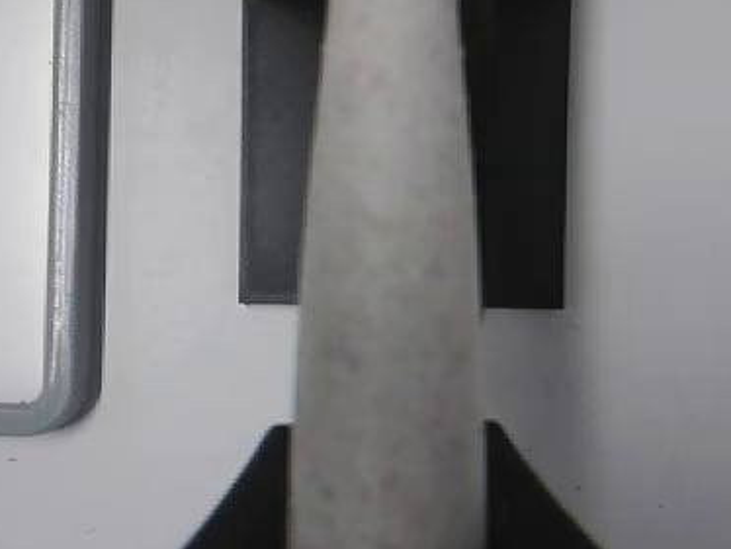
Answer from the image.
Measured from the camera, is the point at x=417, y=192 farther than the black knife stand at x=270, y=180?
no
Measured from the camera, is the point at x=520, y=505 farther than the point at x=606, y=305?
no
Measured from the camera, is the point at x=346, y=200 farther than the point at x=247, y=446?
no
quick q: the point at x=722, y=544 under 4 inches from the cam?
no
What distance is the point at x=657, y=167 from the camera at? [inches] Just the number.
9.2
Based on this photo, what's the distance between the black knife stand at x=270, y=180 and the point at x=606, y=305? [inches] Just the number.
3.4
